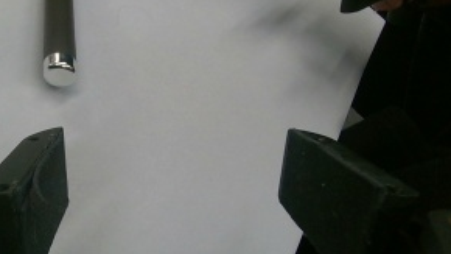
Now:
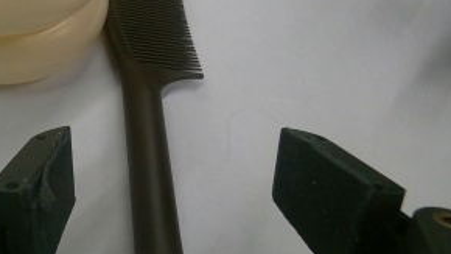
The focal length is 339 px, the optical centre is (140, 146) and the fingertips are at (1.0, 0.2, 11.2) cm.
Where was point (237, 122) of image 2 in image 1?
[124, 11]
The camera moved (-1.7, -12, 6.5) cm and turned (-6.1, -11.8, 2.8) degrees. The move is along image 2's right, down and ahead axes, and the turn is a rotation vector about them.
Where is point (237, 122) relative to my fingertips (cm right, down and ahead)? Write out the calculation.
In image 1: (124, 11)
Lens distortion: small
With the camera's turn undone = (124, 11) rotated by (6.1, 11.8, -2.8) degrees = (187, -35)
Disparity in y = -35 - 122 = -157 px
Pixels from centre = -35 - 146 = -181 px
Depth = (focal length * move down - pixels from centre * move ahead) / disparity = (339 * (-12) - (-181) * 6.5) / (-157) = (-4068 - (-1176.5)) / (-157) = -2891.5 / (-157) = 18.4 cm
Right of the camera = (x - centre x) * depth / focal length = (237 - 140) * 18.4 / 339 = 5.3 cm
Down from the camera = (y - centre y) * depth / focal length = (122 - 146) * 18.4 / 339 = -1.3 cm
Offset = (right, down, depth) - fingertips = (5.3, -1.3, 18.4) - (1.0, 0.2, 11.2) = (4.3, -1.5, 7.2) cm
Between the fingers? no
